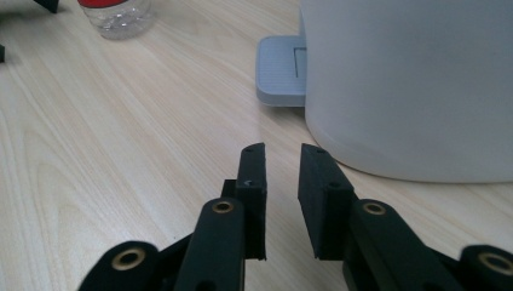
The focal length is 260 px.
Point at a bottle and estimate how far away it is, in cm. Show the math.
Position in the image: (120, 17)
Edges: (90, 20), (151, 20)
Span in the image = 151 - 90 = 61 px
Physical span ~ 5.7 cm
Depth = focal length * physical span / span in the image = 260 * 5.7 / 61 = 24.3 cm
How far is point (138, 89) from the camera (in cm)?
22.2
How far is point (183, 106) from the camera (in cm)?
20.6
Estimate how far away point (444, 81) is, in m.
0.110
